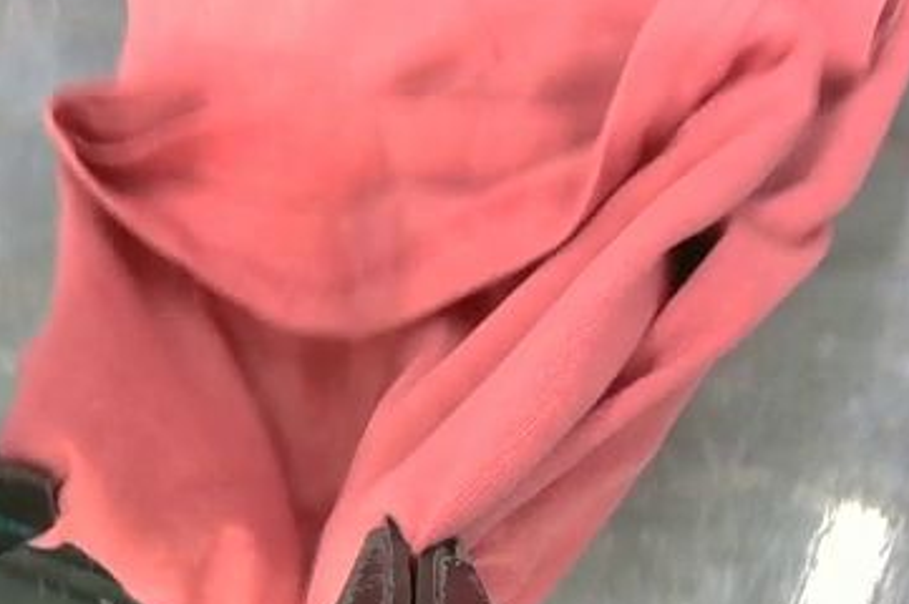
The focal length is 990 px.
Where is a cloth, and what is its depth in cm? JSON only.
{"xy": [462, 66], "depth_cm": 27.2}
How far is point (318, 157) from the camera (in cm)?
28.1
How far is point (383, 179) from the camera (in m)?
0.276
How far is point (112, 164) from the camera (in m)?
0.278
